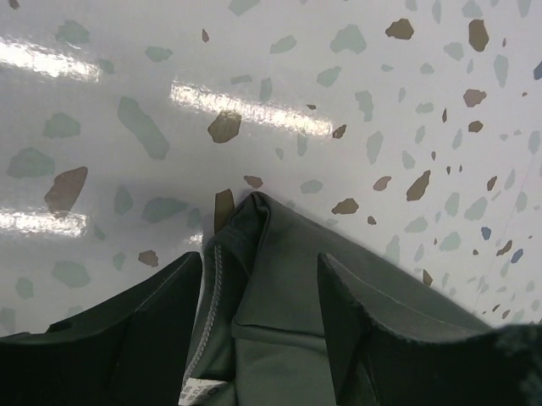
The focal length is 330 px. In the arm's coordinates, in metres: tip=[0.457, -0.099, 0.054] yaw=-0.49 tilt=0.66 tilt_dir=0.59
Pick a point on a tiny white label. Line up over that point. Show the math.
Tiny white label: pixel (198, 391)
Spot straight below the gripper: (238, 234)
Error right in the picture ≈ -0.027 m
Error up in the picture ≈ -0.100 m
Picture right, in the arm's axes = (cos(yaw), sin(yaw)) = (cos(-0.49), sin(-0.49)) = (0.882, -0.471)
Picture up, in the arm's axes = (-sin(yaw), cos(yaw)) = (0.471, 0.882)
Move = error right × picture right + error up × picture up = -0.027 × (0.882, -0.471) + (-0.100) × (0.471, 0.882) = (-0.071, -0.075) m
New position = tip + move = (0.457, -0.099) + (-0.071, -0.075) = (0.386, -0.174) m
Length of the move = √((-0.071)² + (-0.075)²) = 0.103 m
Already lined up (within 0.02 m)? 0.103 ≥ 0.02, so no
